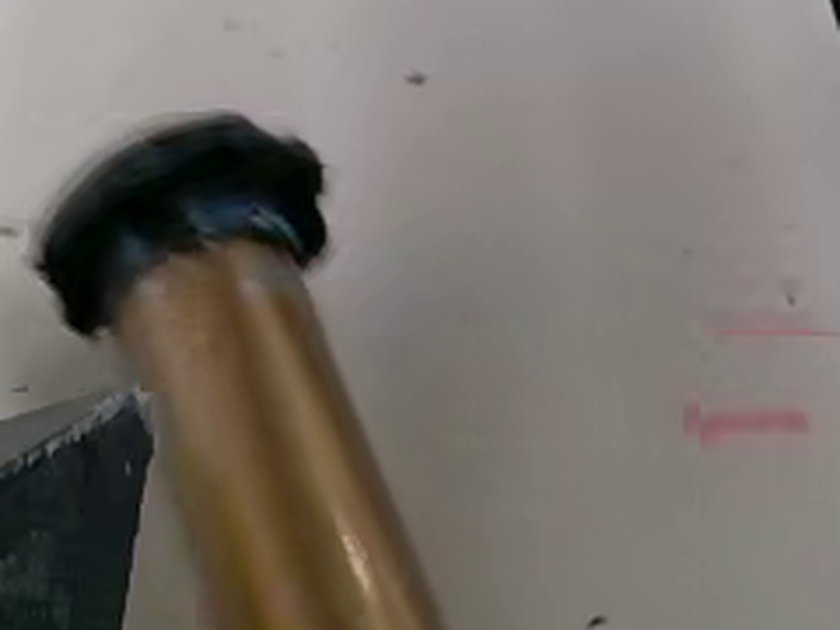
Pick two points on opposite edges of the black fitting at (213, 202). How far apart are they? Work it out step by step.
Physical size ≈ 4.4 cm
Edges: (38, 260), (320, 167)
Size in the image = √((320 − 38)² + (260 − 167)²) = 297 px
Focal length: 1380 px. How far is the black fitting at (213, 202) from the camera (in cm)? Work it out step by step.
Distance = focal length × physical size ÷ size in the image = 1380 × 4.4 ÷ 297 = 20.4 cm
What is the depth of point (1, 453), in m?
0.082
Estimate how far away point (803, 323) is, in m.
0.240
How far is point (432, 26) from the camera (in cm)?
27.5
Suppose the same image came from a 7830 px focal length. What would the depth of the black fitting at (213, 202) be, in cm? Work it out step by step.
Distance = focal length × physical size ÷ size in the image = 7830 × 4.4 ÷ 297 = 116.0 cm
